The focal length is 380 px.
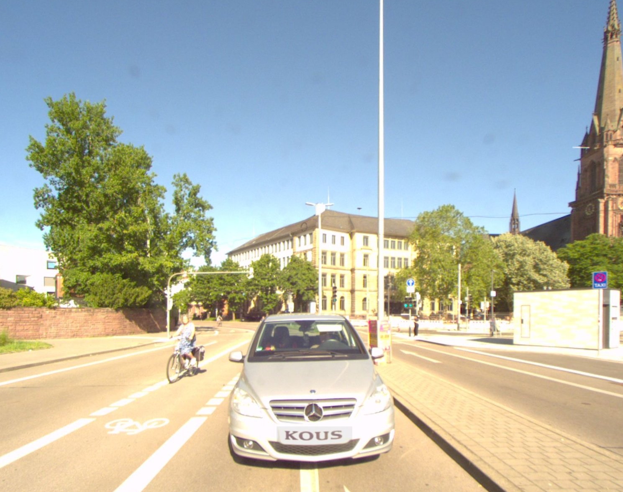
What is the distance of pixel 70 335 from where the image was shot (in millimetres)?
26099

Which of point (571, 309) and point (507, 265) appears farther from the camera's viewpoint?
point (507, 265)

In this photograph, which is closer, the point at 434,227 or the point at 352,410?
the point at 352,410

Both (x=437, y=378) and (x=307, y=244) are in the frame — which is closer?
(x=437, y=378)

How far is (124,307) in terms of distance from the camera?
3088 cm

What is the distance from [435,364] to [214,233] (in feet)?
86.9

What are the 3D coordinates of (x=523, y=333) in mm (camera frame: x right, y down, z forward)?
(10930, 4585, 19642)

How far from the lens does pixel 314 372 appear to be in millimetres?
4076

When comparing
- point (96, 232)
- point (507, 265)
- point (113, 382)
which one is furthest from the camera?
point (507, 265)

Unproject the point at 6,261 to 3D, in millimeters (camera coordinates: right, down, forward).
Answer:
(-59369, 3119, 72436)

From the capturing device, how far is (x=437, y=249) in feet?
233

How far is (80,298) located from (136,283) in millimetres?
35967

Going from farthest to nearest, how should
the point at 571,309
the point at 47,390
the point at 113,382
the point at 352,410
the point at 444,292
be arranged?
the point at 444,292, the point at 571,309, the point at 113,382, the point at 47,390, the point at 352,410

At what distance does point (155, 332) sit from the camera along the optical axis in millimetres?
35055

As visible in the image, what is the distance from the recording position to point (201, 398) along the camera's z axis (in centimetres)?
750

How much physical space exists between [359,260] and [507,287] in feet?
92.3

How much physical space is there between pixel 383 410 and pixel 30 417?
21.1ft

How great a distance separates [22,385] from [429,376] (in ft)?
35.6

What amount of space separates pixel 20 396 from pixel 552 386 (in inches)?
491

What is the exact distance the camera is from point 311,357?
21.0 feet

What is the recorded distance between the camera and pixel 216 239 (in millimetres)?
35017

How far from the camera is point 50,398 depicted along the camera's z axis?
7.73 m

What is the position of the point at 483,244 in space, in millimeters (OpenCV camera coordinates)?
(27150, 114, 62691)
